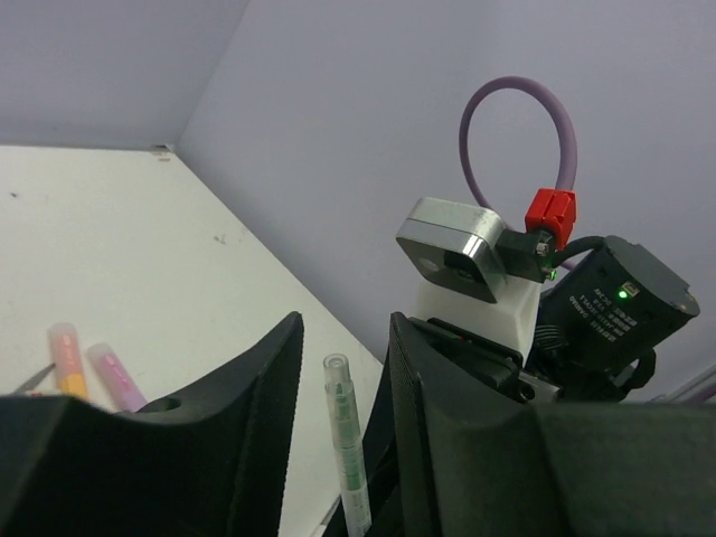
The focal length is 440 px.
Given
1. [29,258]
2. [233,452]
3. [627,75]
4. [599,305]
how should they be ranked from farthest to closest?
[627,75] → [29,258] → [599,305] → [233,452]

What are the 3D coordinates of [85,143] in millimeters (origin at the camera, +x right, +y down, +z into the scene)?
(-509, -233, 785)

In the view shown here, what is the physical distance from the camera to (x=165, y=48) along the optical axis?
2.530 feet

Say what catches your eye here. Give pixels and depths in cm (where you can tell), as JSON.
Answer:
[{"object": "red plug", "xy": [550, 216], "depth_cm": 16.8}, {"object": "looped purple cable", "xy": [510, 83]}, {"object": "pink marker", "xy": [115, 379], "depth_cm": 47.2}, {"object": "white counter", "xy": [122, 224], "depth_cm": 67.3}, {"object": "orange marker", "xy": [67, 360], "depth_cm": 45.5}, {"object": "clear pen", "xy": [345, 448]}]

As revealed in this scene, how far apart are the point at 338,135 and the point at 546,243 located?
2.361 feet

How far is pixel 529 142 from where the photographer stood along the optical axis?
70.3 cm

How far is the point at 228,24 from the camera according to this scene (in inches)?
33.02

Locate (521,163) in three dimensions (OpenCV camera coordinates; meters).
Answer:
(0.258, -0.177, 0.713)

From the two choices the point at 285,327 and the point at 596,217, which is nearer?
the point at 285,327

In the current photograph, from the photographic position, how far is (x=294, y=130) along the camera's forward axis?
862 millimetres

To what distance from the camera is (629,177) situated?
65.8 cm

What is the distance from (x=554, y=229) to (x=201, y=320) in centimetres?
56.6

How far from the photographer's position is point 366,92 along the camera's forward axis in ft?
2.597

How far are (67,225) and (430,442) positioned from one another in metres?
0.691

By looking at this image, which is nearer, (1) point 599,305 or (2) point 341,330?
(1) point 599,305

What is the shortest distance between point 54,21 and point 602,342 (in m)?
0.781

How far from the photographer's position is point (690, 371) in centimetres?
67.8

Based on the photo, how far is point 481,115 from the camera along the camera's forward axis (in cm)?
72.3
